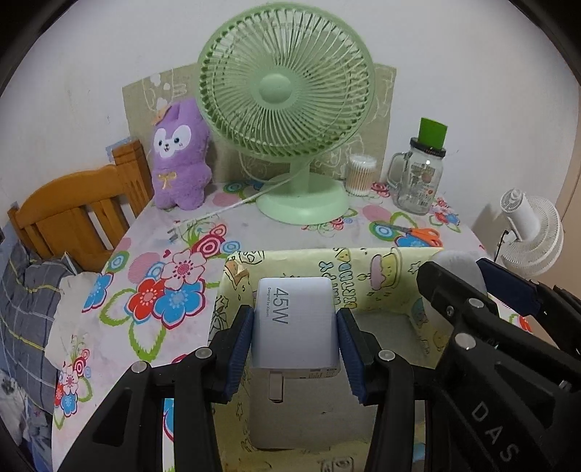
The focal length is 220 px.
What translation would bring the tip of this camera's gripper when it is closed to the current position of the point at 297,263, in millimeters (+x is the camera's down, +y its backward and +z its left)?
(-28, -42, -4)

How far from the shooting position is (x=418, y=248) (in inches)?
7.02

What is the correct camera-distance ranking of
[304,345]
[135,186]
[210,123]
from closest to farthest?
[304,345]
[210,123]
[135,186]

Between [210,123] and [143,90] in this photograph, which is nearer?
[210,123]

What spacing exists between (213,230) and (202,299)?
0.448ft

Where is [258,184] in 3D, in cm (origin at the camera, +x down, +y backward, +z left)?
(-14.7, -45.9, 7.4)

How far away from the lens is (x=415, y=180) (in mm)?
349

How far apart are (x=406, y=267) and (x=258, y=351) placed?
0.15 meters

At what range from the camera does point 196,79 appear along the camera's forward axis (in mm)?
195

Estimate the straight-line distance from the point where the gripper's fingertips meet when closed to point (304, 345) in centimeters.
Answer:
3.1

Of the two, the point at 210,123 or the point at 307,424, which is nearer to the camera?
the point at 307,424

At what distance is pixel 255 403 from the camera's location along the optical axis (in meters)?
0.16

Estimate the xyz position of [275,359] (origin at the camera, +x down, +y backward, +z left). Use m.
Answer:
(0.050, -0.097, 0.008)

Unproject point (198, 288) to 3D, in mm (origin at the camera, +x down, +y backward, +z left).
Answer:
(44, -264, 120)

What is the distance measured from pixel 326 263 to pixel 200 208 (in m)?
0.32

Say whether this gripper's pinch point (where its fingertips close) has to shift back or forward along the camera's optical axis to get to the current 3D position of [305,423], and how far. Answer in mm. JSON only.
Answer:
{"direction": "forward", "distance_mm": 19}

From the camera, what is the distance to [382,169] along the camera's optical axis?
1.567 ft

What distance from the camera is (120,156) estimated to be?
35.6 cm

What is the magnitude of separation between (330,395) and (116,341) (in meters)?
0.26

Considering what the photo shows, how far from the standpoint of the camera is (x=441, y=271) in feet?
0.30

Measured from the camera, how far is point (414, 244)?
32.6 cm

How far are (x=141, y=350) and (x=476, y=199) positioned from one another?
0.89m

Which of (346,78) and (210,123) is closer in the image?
(346,78)

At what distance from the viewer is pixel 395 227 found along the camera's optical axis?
13.99 inches

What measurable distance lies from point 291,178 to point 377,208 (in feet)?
0.56

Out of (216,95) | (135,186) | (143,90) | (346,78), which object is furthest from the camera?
(135,186)

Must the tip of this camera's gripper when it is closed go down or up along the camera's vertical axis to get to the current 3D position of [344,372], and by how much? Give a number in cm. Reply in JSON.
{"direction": "down", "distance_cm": 7.6}
